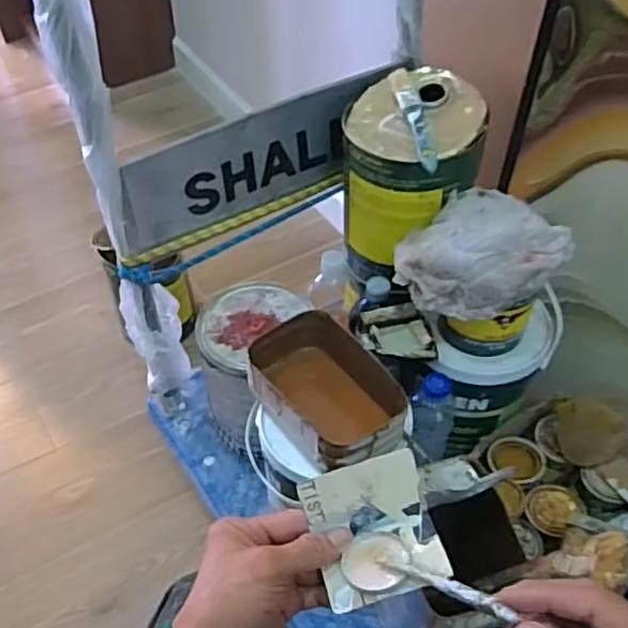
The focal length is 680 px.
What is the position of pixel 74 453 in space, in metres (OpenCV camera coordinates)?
(-0.413, 0.240, 1.117)

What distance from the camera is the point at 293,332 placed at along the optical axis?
0.745m

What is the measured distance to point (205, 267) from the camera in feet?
4.535

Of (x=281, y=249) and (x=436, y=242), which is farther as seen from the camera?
(x=281, y=249)

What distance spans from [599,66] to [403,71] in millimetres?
210

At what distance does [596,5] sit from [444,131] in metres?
0.191

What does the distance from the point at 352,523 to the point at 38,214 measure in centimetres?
152.4

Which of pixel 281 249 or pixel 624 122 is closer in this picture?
pixel 624 122

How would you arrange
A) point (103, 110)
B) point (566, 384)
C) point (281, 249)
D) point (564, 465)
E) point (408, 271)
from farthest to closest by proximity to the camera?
point (281, 249)
point (566, 384)
point (564, 465)
point (408, 271)
point (103, 110)

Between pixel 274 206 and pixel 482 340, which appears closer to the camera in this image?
pixel 482 340

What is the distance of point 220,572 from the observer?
0.373 metres

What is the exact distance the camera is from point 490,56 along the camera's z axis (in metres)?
0.940

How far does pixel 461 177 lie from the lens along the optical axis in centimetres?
80.2

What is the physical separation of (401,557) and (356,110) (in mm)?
580

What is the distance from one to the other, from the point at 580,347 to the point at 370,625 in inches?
18.61

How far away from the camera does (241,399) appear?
845 millimetres

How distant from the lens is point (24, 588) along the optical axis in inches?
38.10

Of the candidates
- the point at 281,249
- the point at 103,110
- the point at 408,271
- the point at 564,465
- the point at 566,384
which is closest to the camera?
the point at 103,110

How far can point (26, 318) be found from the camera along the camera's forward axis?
1.331 metres

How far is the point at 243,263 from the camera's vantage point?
1453 mm

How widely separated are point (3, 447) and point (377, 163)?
31.01 inches

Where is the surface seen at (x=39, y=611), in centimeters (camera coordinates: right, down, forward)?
(-41.7, 44.8, 94.4)

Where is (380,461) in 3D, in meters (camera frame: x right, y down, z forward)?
(0.042, 0.093, 0.420)
